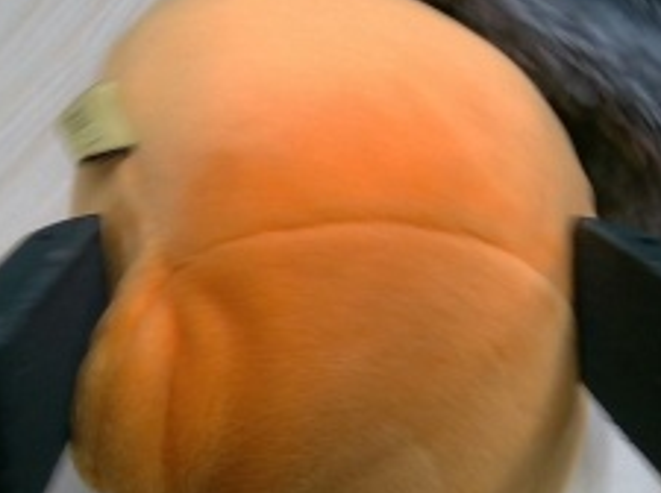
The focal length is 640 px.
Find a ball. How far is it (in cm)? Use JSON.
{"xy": [333, 268], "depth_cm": 8.0}
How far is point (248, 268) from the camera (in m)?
0.080
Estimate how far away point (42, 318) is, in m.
0.071
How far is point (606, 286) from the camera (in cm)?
8.5
